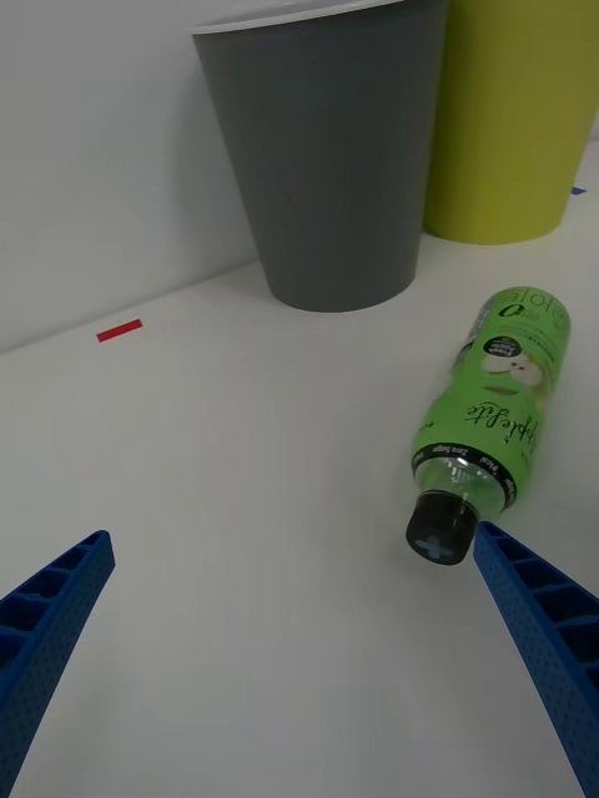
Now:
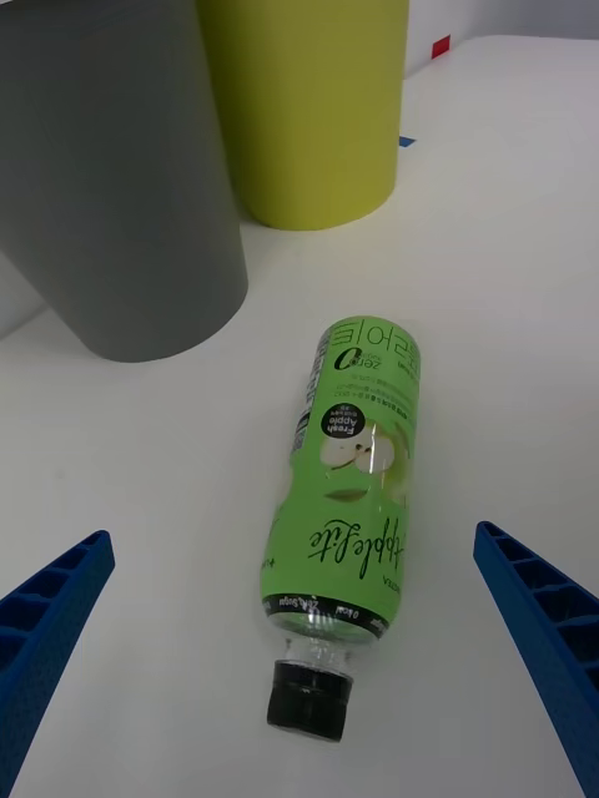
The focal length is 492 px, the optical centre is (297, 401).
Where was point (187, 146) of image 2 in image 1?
[411, 141]
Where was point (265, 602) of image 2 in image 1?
[417, 455]
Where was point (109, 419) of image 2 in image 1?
[287, 346]
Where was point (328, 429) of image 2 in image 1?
[489, 350]
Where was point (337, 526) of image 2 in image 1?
[490, 406]
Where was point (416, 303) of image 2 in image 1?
[567, 307]
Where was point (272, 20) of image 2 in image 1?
[495, 63]
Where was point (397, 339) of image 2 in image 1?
[555, 307]
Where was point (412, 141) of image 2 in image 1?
[582, 191]
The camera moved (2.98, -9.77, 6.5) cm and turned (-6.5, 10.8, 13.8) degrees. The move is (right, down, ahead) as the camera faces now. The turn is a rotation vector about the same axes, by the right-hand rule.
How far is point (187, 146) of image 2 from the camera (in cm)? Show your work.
In image 1: (411, 141)
Lens distortion: small
With the camera's turn undone = (411, 141) rotated by (6.5, -10.8, -13.8) degrees = (246, 59)
Parallax in y = 59 - 146 = -87 px
Pixels from centre = 59 - 401 = -342 px
Depth = (focal length * move down - pixels from centre * move ahead) / parallax = (492 * (-9.77) - (-342) * 6.5) / (-87) = (-4806.84 - (-2223)) / (-87) = -2583.84 / (-87) = 29.7 cm
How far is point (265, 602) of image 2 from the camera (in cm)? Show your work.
In image 1: (417, 455)
Lens distortion: small
With the camera's turn undone = (417, 455) rotated by (6.5, -10.8, -13.8) degrees = (325, 380)
Parallax in y = 380 - 602 = -222 px
Pixels from centre = 380 - 401 = -21 px
Depth = (focal length * move down - pixels from centre * move ahead) / parallax = (492 * (-9.77) - (-21) * 6.5) / (-222) = (-4806.84 - (-136.5)) / (-222) = -4670.34 / (-222) = 21.0 cm
